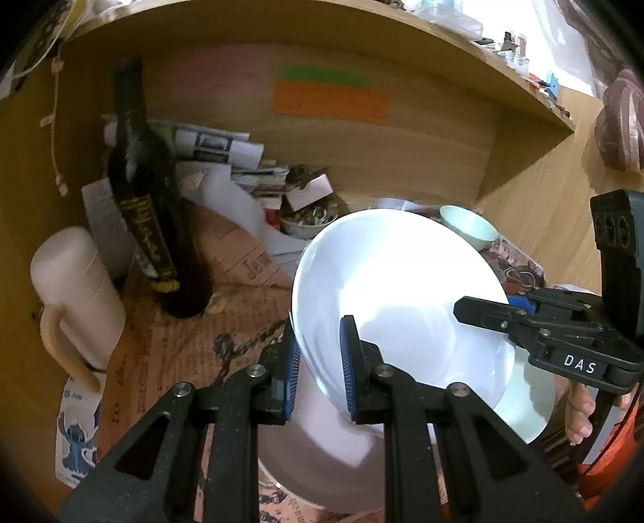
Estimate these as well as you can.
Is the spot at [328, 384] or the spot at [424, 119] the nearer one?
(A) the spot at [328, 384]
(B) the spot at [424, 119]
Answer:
A
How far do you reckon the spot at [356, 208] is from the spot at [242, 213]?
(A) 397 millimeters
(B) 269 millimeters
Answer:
B
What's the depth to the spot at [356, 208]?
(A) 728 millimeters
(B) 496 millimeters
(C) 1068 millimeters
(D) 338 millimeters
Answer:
B
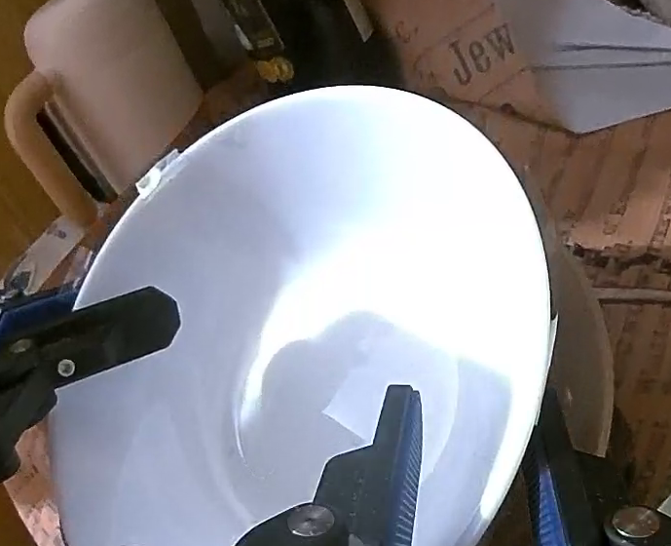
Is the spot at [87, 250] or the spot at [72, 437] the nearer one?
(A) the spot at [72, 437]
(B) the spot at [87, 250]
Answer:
A
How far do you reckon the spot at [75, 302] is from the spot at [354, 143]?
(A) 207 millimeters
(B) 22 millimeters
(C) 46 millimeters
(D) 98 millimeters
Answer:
D
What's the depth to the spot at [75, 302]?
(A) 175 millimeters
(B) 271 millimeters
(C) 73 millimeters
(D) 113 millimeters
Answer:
A
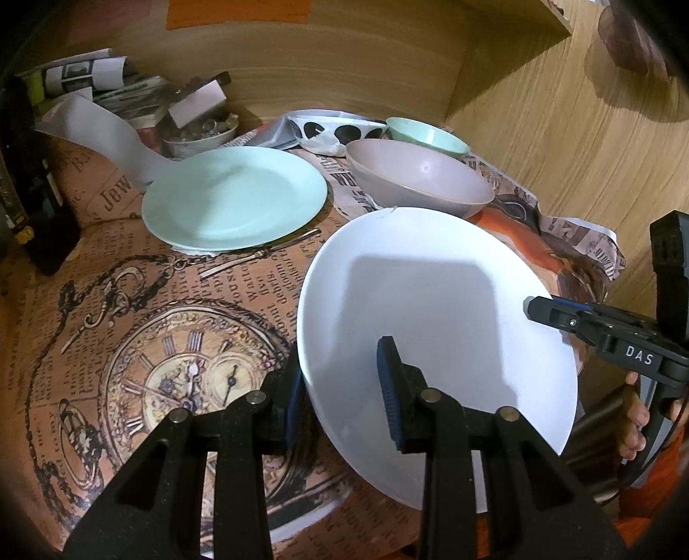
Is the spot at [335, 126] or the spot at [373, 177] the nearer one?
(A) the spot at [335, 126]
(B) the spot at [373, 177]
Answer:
B
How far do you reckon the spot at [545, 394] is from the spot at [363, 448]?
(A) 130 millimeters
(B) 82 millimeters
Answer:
A
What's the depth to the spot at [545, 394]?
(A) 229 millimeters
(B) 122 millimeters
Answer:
B
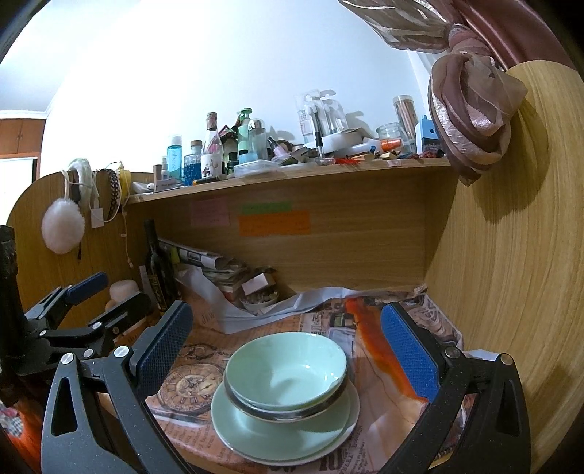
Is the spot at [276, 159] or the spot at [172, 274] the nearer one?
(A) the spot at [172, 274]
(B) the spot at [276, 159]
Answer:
B
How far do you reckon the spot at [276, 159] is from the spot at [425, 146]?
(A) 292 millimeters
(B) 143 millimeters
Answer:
A
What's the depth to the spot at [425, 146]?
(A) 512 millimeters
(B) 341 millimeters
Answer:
B
